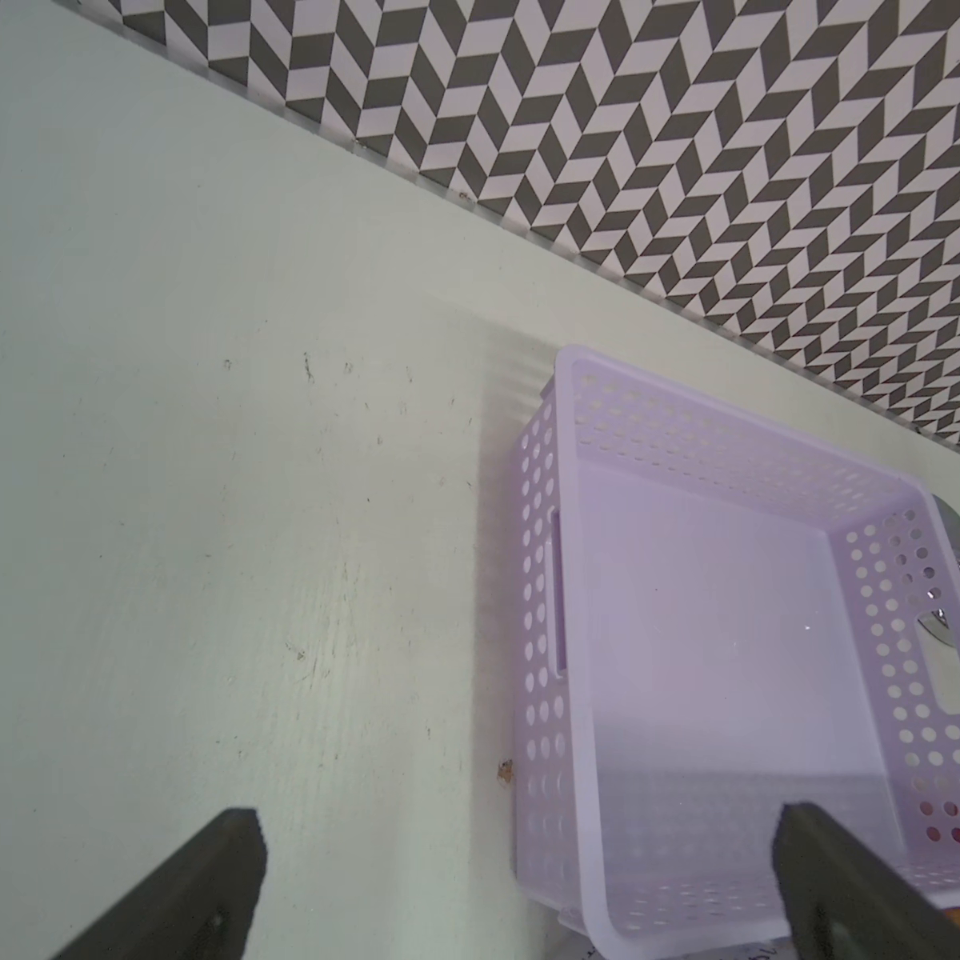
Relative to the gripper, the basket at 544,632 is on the right.
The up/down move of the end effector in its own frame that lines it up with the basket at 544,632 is 8.0 cm down.
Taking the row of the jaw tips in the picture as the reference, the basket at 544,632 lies above it.
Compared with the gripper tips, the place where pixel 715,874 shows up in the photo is lower.
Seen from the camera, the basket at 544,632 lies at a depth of 26.3 cm.
